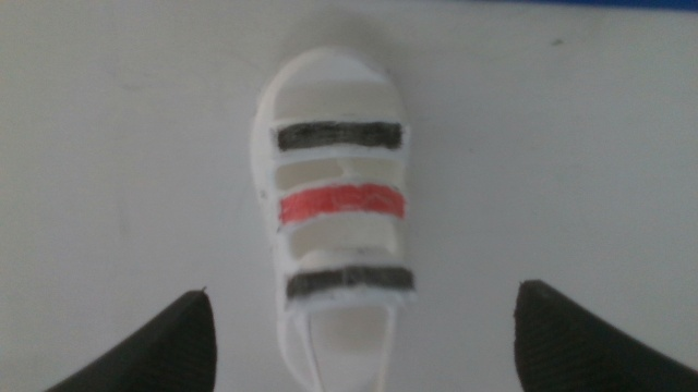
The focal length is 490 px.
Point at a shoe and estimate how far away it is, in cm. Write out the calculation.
Pixel: (339, 218)
Edge pixels: (266, 222), (406, 217)
Apparent size = √((406 − 266)² + (222 − 217)²) = 140 px
Real size ≈ 4.5 cm
Distance = focal length × real size ÷ apparent size = 490 × 4.5 ÷ 140 = 15.8 cm
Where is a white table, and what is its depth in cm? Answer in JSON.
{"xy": [567, 163], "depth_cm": 20.7}
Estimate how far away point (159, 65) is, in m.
0.175
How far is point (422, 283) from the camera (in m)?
0.212
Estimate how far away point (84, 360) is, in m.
0.197
